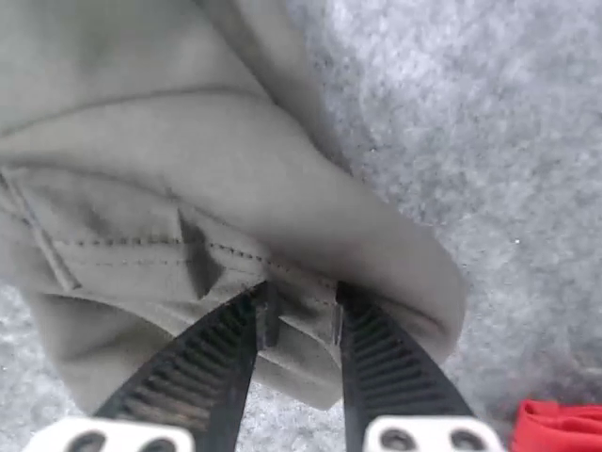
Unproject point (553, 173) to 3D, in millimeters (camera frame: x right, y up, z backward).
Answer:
(75, 16, -131)

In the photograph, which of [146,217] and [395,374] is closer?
[395,374]

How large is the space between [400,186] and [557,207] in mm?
51

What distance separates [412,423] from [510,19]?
0.11 metres

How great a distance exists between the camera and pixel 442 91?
0.12 metres

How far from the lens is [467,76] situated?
0.12 meters

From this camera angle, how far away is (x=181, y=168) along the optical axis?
0.357ft

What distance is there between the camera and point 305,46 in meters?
0.12

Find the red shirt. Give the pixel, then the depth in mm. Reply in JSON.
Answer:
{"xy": [559, 425], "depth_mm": 134}

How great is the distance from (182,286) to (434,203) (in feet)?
0.27

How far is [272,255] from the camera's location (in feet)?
0.41

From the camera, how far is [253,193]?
110 millimetres

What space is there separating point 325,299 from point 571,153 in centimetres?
8.7

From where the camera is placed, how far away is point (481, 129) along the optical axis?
4.97 inches

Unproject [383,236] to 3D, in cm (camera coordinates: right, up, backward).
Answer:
(2.1, -0.3, -11.9)

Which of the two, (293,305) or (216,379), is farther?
(293,305)

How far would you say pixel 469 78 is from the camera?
0.12 m
